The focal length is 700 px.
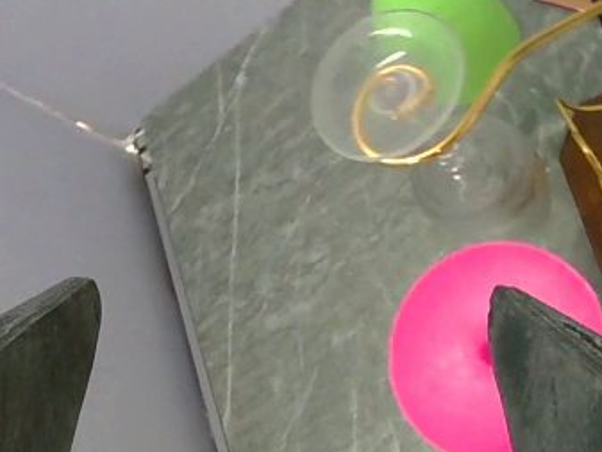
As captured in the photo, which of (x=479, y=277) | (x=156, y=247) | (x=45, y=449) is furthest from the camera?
(x=156, y=247)

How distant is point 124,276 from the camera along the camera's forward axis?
0.68 metres

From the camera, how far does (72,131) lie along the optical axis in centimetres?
74.3

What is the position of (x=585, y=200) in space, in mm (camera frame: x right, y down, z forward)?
(203, -18, 499)

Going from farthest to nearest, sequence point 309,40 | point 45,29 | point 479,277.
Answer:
point 309,40, point 45,29, point 479,277

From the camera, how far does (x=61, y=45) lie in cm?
67.1

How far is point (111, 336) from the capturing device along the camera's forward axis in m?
0.61

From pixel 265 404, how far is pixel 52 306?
1.626 ft

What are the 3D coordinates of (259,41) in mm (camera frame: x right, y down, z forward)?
(-43, -193, 729)

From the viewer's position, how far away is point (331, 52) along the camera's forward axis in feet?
1.01

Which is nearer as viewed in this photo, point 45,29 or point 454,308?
point 454,308

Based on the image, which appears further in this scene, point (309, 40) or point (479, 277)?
point (309, 40)

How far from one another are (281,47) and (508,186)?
1.334 ft

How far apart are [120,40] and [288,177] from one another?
0.22 metres

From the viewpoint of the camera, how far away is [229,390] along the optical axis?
24.67 inches

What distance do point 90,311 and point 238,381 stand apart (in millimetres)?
494

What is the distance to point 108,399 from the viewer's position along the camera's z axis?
57.3cm

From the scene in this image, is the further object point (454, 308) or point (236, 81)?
point (236, 81)

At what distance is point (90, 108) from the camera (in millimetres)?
752

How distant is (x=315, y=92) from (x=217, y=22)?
44.5 centimetres

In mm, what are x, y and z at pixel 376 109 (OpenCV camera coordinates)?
(31, -49, 293)

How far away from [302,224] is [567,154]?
0.769ft

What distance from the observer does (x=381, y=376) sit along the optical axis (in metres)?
0.55
